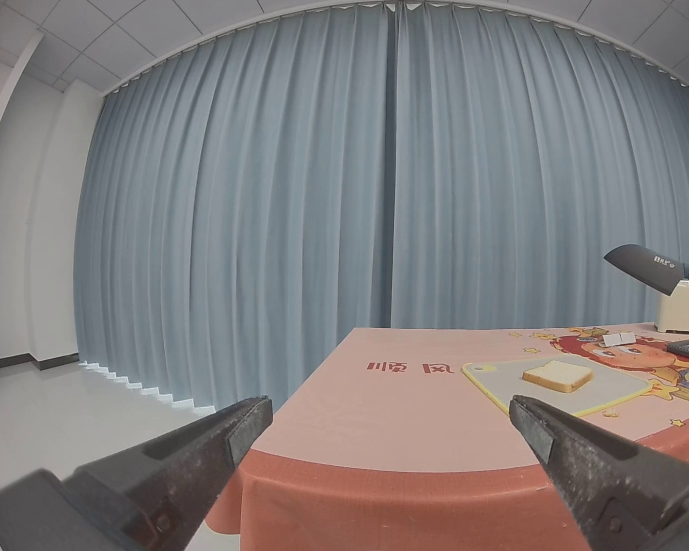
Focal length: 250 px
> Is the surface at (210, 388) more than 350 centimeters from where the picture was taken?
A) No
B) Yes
A
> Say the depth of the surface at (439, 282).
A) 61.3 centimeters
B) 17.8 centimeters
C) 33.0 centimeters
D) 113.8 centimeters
D
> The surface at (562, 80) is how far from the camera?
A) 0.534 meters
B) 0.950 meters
B
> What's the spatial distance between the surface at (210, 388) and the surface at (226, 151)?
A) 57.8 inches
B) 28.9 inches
A
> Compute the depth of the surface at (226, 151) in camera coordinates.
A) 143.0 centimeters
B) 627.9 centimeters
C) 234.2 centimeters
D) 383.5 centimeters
A
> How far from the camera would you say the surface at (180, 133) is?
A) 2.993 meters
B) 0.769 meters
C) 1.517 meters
C
